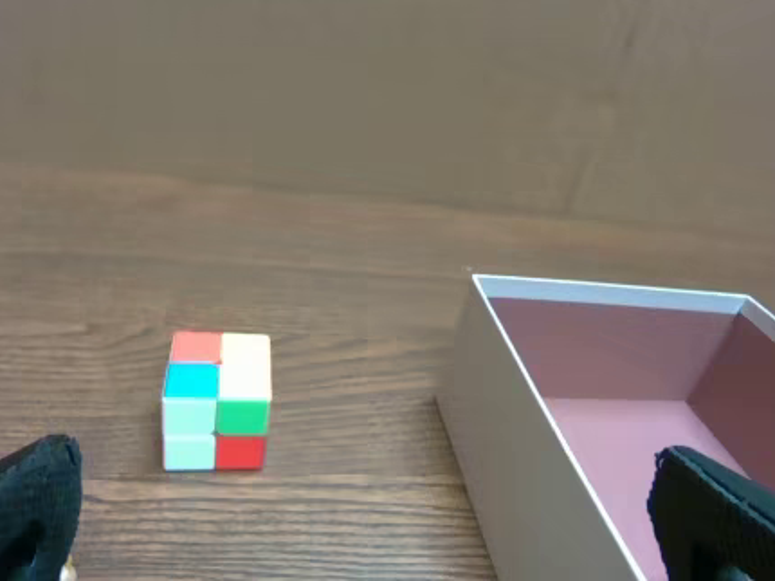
In the real world, how wide is the cube located at <217, 379> (cm)? Answer: 4.9 centimetres
What is the depth value of the cube located at <217, 379> (cm)? Answer: 27.9 centimetres
